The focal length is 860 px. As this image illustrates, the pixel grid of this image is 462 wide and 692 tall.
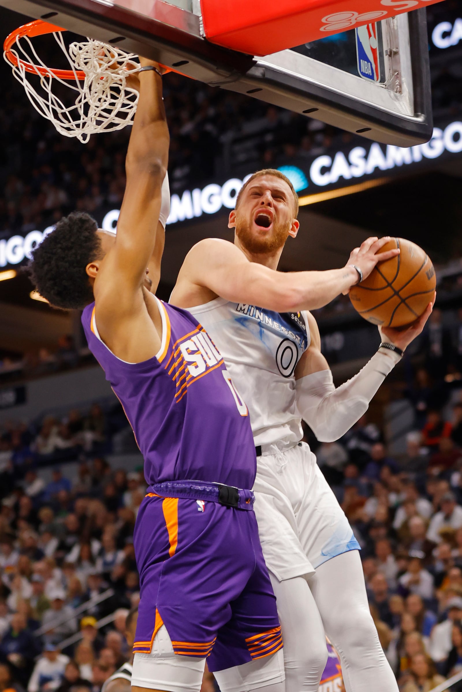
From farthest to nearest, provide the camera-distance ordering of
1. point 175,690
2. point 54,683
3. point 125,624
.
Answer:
point 54,683
point 125,624
point 175,690

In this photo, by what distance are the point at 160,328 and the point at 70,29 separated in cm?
97

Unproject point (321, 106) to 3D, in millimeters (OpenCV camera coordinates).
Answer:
(318, -842, 3012)

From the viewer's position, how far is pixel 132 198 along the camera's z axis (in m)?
2.69

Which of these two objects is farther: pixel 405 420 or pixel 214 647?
pixel 405 420

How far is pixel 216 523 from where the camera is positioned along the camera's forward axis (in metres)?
2.77

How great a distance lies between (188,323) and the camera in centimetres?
304

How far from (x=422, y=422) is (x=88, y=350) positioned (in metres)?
7.54

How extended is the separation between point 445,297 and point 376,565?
17.9 feet

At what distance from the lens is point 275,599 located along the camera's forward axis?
9.81 ft

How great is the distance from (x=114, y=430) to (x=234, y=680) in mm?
13225

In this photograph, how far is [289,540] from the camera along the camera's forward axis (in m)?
3.10

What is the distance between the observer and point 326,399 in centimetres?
348

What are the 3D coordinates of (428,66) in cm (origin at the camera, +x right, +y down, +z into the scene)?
(79, -112, 344)

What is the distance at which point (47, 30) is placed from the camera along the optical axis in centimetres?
328

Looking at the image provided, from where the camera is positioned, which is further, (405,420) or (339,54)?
(405,420)

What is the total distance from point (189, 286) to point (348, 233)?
13.0 metres

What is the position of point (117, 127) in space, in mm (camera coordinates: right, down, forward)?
(-451, -870, 3408)

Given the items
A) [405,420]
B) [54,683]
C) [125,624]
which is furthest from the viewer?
[405,420]

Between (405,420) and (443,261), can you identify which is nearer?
(405,420)

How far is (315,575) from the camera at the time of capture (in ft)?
10.4

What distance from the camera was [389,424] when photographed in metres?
13.7

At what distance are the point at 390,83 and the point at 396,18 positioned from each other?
0.27 metres
